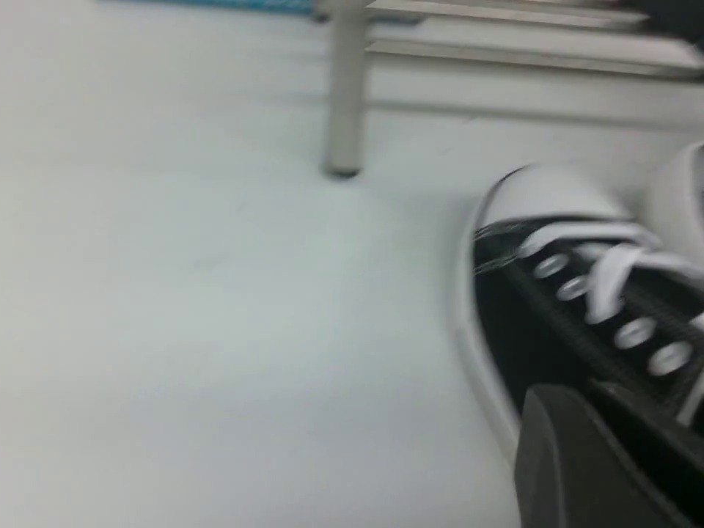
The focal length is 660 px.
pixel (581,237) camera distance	28.4 cm
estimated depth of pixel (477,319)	29.1 cm
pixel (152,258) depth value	32.7 cm
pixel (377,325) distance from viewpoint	31.3 cm
